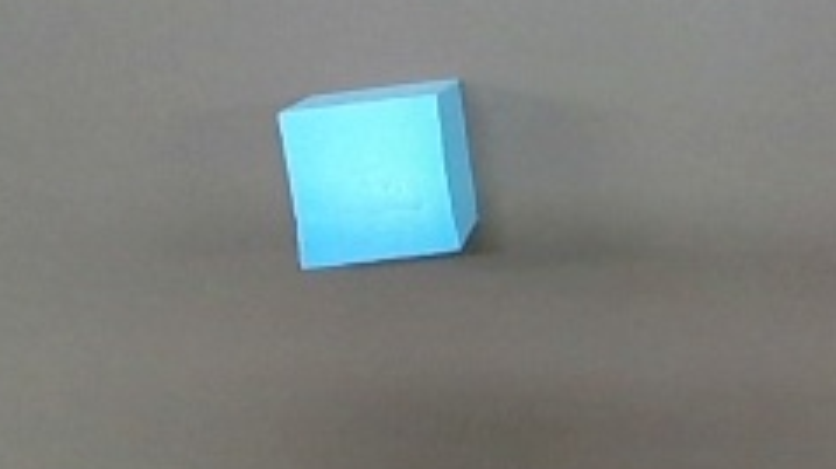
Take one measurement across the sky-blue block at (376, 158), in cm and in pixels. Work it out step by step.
Physical span: about 6.2 cm
Opposite edges: (368, 89), (389, 255)
Apparent span = sqrt((389 - 368)^2 + (255 - 89)^2) = 167 px
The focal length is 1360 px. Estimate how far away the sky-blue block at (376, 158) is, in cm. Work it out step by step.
Depth = focal length * physical span / apparent span = 1360 * 6.2 / 167 = 50.5 cm
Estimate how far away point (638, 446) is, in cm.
57.8
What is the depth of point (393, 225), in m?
0.504
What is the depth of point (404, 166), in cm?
50.1
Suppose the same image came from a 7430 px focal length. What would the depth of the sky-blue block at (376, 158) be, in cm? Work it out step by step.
Depth = focal length * physical span / apparent span = 7430 * 6.2 / 167 = 275.8 cm
